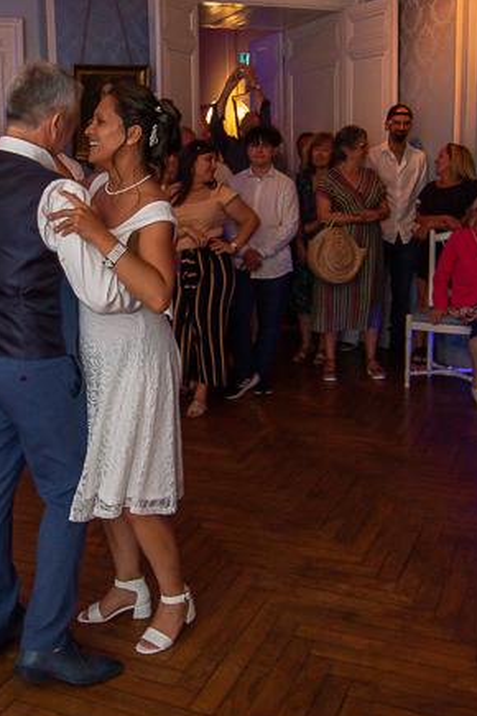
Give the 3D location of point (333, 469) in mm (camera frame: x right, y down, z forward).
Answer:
(432, 511, 4010)

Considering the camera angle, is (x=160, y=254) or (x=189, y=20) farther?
(x=189, y=20)

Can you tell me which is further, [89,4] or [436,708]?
[89,4]

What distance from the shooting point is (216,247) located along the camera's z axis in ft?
15.1

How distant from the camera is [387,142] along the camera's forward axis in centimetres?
620

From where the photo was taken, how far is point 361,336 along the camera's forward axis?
675 centimetres

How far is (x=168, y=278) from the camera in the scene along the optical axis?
2.13 metres

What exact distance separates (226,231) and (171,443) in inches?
129

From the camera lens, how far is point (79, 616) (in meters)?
2.69

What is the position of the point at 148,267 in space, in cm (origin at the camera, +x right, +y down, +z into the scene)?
(-22, -22, 205)

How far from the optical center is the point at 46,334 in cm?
205

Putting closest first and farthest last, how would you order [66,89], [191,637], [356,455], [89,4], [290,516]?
1. [66,89]
2. [191,637]
3. [290,516]
4. [356,455]
5. [89,4]

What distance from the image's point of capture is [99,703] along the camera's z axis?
230 cm

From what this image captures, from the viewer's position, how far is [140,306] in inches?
86.6

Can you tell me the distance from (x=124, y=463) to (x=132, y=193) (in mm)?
722

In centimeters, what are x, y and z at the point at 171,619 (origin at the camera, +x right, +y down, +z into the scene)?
(-20, 76, 253)

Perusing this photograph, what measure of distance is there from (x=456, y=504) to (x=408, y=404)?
1.51 meters

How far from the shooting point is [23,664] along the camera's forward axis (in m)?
2.32

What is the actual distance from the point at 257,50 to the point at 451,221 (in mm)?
5102

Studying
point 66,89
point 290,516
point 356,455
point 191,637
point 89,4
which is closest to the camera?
point 66,89

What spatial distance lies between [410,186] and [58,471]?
15.0 ft

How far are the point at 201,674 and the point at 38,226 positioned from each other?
135cm

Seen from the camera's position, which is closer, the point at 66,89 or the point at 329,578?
the point at 66,89
